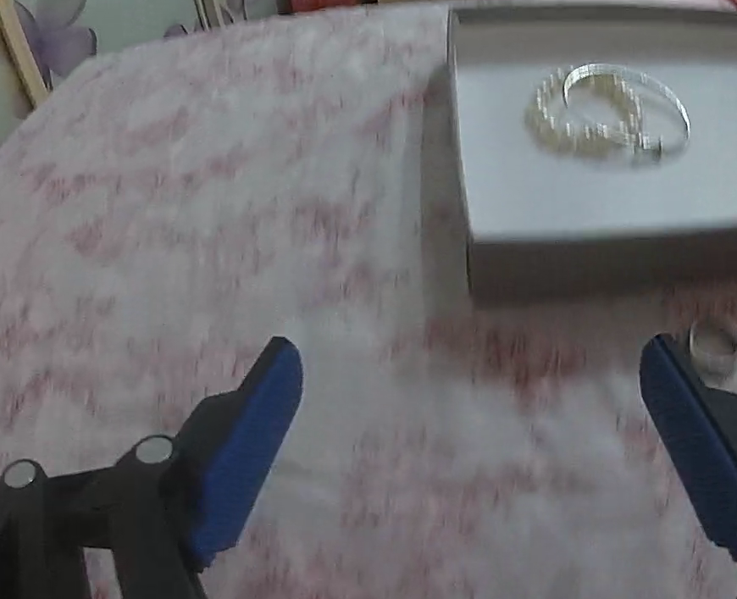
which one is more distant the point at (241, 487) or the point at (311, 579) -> point at (311, 579)
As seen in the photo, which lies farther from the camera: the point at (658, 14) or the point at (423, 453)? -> point at (658, 14)
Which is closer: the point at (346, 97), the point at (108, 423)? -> point at (108, 423)
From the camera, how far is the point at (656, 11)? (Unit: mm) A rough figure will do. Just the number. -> 262
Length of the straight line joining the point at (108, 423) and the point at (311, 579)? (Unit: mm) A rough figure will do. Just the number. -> 99
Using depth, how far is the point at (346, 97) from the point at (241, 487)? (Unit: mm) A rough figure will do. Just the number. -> 257
